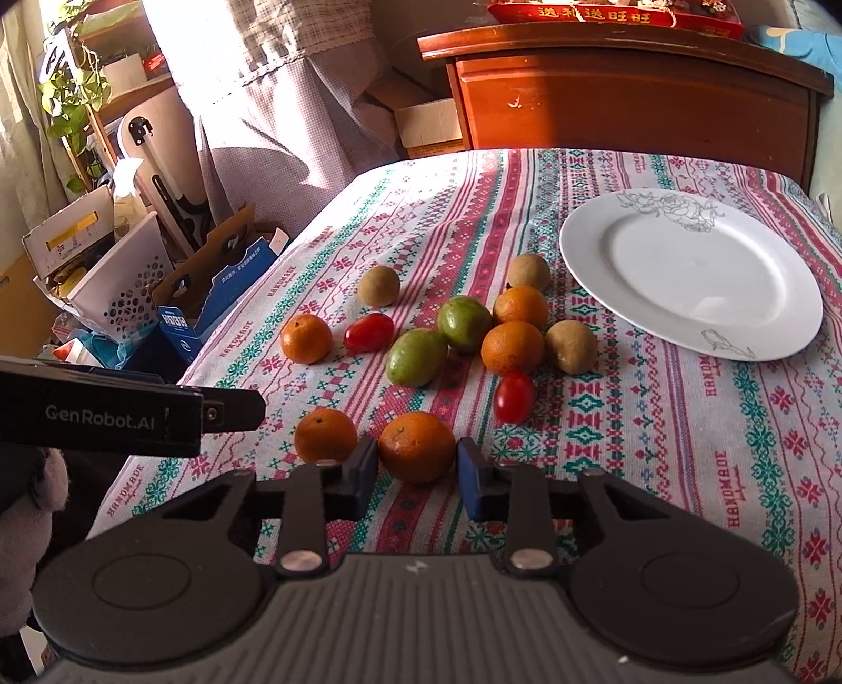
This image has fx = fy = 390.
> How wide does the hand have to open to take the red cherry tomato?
approx. 3.1 cm
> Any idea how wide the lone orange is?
approx. 3.2 cm
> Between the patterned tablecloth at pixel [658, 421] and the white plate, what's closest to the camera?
the patterned tablecloth
